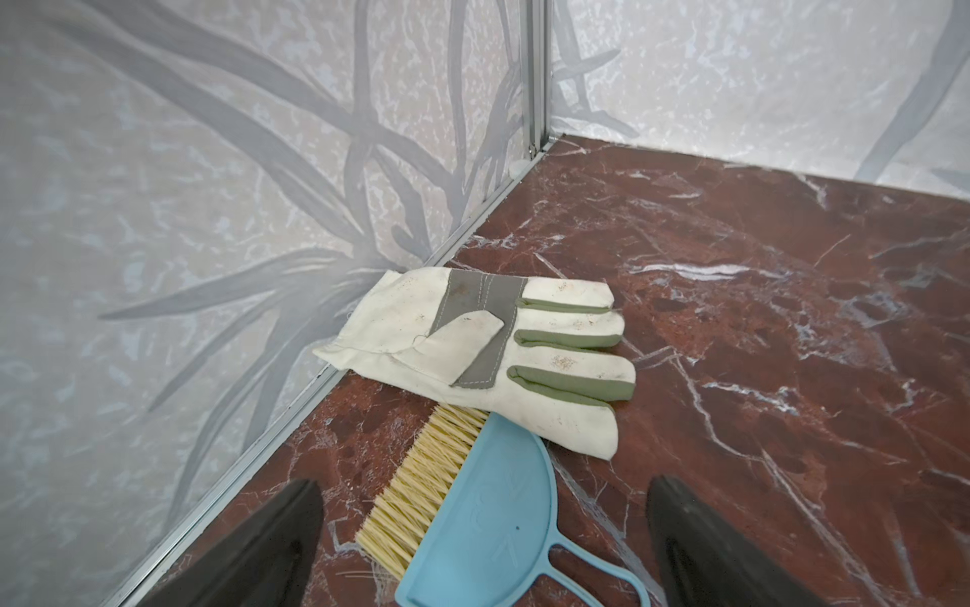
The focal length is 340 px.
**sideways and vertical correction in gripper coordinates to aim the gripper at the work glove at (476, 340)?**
0.5 cm to the left; 6.4 cm down

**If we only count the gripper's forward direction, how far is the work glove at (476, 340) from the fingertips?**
~17.3 cm

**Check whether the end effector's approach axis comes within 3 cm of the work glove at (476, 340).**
nope

